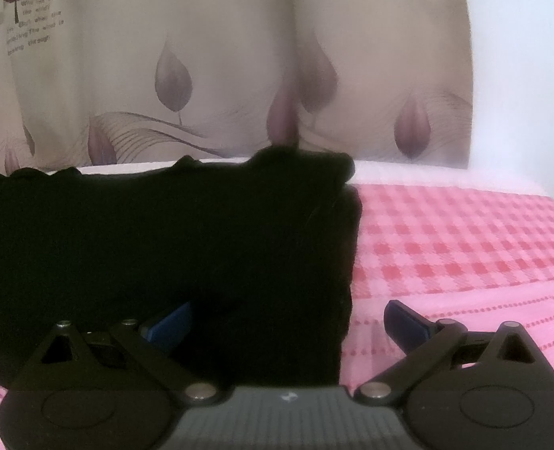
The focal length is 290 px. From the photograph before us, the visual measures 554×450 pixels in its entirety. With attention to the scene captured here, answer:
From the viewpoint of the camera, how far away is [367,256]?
19.8cm

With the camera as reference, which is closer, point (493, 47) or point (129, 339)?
point (129, 339)

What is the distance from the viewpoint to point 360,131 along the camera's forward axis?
1.100ft

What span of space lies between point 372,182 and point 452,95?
0.177 m

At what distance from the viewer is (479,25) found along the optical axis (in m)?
0.255

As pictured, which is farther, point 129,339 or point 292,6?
point 292,6

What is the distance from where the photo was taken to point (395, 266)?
7.42 inches

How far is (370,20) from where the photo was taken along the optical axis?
0.871 ft

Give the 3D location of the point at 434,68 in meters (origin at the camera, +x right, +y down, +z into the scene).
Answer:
(0.196, -0.197, 0.293)

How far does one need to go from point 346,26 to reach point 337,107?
0.319 feet

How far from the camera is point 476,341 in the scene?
7.0 cm

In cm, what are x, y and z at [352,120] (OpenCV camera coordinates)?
(8.8, -12.3, 32.5)

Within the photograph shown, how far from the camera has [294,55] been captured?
309 mm

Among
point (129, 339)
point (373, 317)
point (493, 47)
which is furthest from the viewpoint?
point (493, 47)

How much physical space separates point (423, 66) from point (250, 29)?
21.5cm

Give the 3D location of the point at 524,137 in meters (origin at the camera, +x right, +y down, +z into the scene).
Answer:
(0.393, -0.142, 0.330)

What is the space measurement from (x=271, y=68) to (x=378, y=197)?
0.647 feet

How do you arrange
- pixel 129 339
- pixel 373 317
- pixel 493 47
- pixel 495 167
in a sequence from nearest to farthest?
pixel 129 339 < pixel 373 317 < pixel 493 47 < pixel 495 167

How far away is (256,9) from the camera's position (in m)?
0.280

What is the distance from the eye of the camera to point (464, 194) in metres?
0.284

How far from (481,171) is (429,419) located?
1.439 feet

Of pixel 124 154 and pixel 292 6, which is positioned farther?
pixel 124 154

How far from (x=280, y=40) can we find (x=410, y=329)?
1.087 feet
